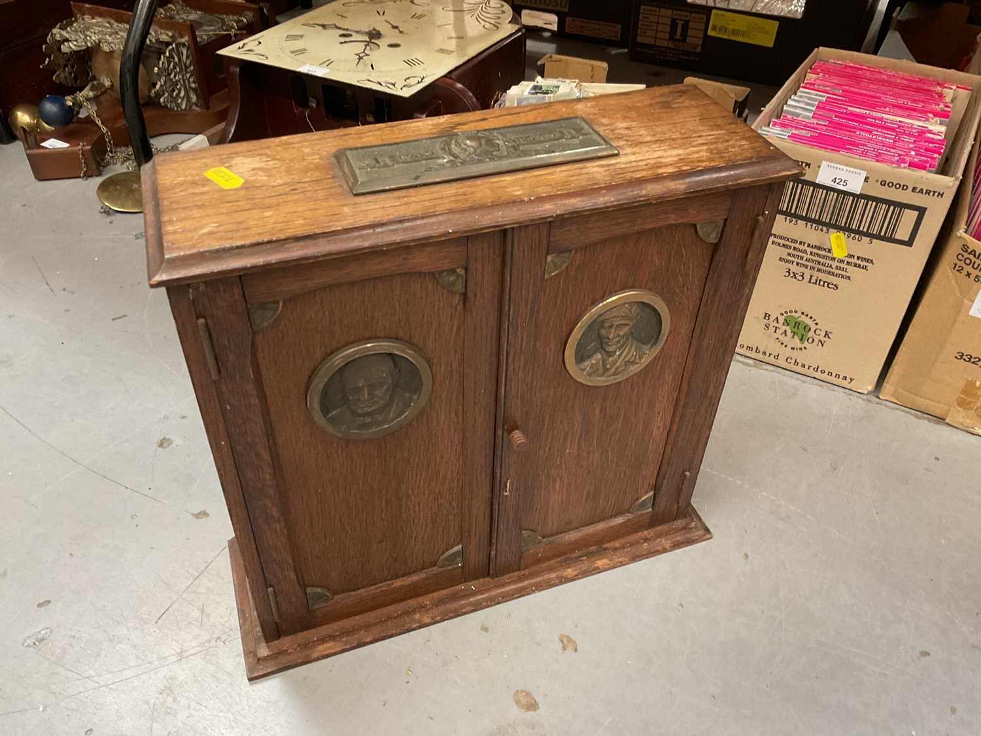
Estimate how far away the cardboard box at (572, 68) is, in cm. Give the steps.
Opposite edges: (537, 65), (608, 72)
True span ~ 23.8 cm
Apparent span = sqrt((608 - 537)**2 + (72 - 65)**2) = 71 px
Focal length ~ 780 px
Distance = focal length * true span / apparent span = 780 * 23.8 / 71 = 261.5 cm
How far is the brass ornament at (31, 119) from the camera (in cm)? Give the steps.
Opposite edges: (15, 137), (53, 127)
True span ~ 13.6 cm
Apparent span = sqrt((53 - 15)**2 + (137 - 127)**2) = 39 px
Distance = focal length * true span / apparent span = 780 * 13.6 / 39 = 272.0 cm
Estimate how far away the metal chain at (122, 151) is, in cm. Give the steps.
Opposite edges: (83, 104), (178, 147)
True span ~ 37.6 cm
Apparent span = sqrt((178 - 83)**2 + (147 - 104)**2) = 104 px
Distance = focal length * true span / apparent span = 780 * 37.6 / 104 = 282.0 cm
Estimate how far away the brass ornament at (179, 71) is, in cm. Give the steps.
Opposite edges: (172, 42), (183, 111)
True span ~ 25.3 cm
Apparent span = sqrt((183 - 172)**2 + (111 - 42)**2) = 70 px
Distance = focal length * true span / apparent span = 780 * 25.3 / 70 = 281.9 cm
